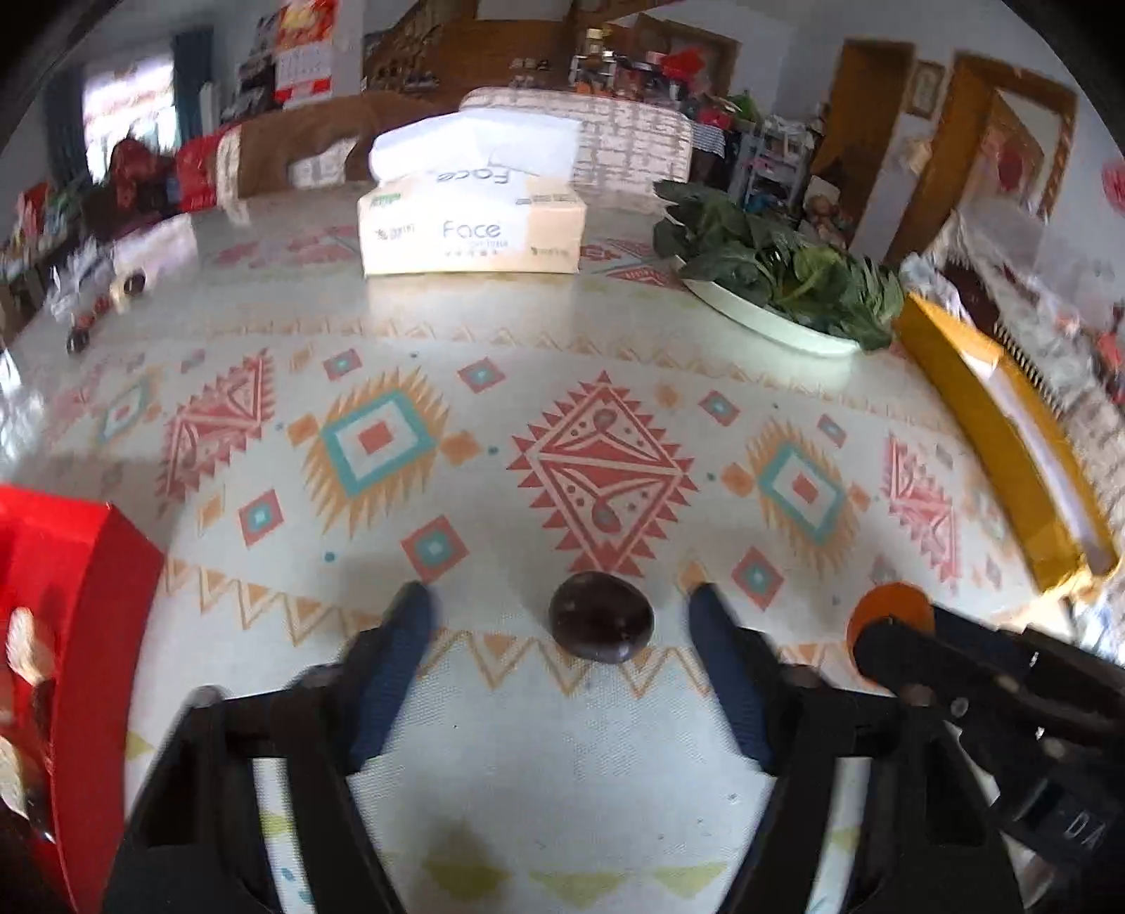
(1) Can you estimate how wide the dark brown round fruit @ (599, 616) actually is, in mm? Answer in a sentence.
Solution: To fit around the dark brown round fruit @ (599, 616), the fingers should spread 28 millimetres.
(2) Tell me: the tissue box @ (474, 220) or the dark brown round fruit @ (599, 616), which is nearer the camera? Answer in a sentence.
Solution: The tissue box @ (474, 220) and the dark brown round fruit @ (599, 616) differ in depth, and the closer of them is the dark brown round fruit.
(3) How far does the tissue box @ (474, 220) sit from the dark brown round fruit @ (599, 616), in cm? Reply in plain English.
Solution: Straight-line distance, the dark brown round fruit @ (599, 616) to the tissue box @ (474, 220): 22.3 centimetres.
